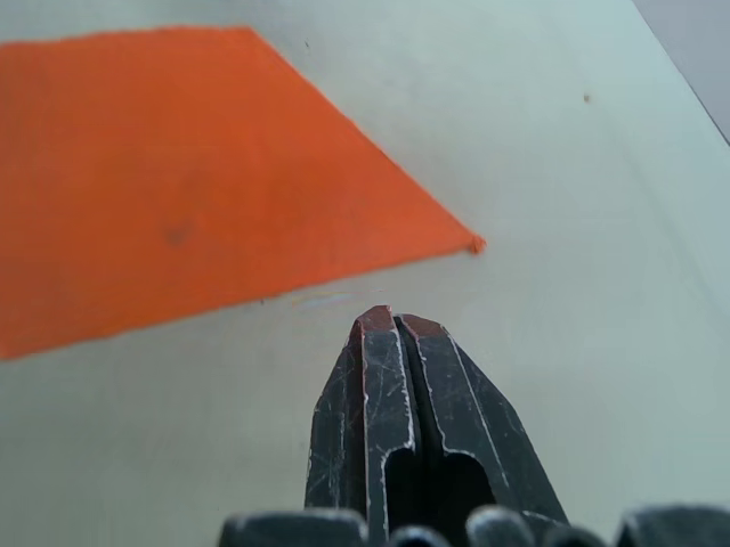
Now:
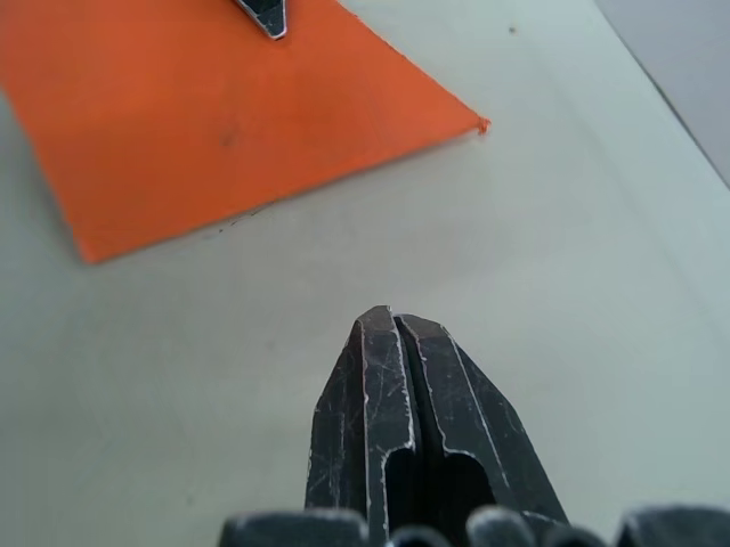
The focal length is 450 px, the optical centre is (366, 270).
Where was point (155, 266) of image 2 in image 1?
[196, 337]
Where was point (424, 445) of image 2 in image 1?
on the gripper
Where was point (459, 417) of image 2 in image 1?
on the gripper
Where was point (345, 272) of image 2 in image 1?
hidden
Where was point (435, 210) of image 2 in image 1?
[488, 295]
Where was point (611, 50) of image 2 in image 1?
[691, 127]
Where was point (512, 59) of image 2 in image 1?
[582, 134]
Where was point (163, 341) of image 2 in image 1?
[195, 418]
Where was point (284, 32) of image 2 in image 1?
moved
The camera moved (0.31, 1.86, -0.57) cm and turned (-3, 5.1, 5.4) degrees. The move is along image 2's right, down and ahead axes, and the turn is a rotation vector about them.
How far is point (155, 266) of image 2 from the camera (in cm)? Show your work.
Match in image 1: (196, 337)
Lens distortion: small
Corrected for the turn = (196, 337) rotated by (3, -5.1, -5.4) degrees = (156, 333)
Parallax in y = 333 - 266 = 67 px
Pixels from centre = 333 - 270 = 63 px
Depth = (focal length · move down - pixels from centre · move ahead) / parallax = (450 · 1.86 - 63 · (-0.57)) / 67 = (837 - (-35.91)) / 67 = 872.91 / 67 = 13.0 cm
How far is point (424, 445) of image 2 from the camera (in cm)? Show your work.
Match in image 1: it moves with the camera, so can't triangulate
Depth by eye ≈ 6.0 cm
